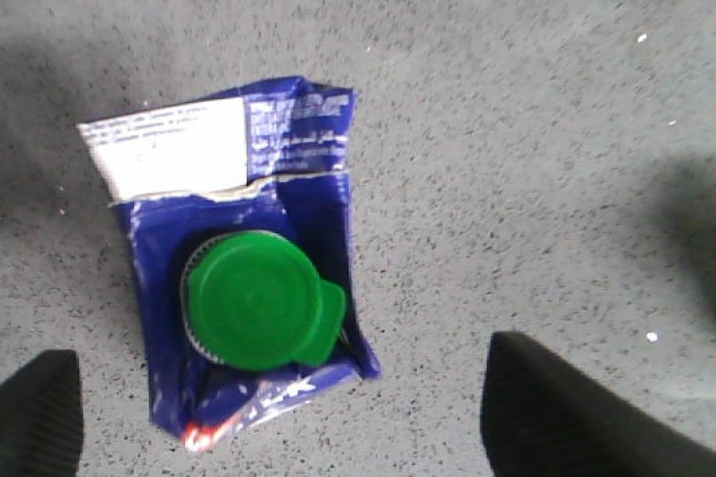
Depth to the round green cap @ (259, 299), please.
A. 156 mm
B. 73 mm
A.
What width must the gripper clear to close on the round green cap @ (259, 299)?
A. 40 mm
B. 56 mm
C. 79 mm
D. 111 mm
A.
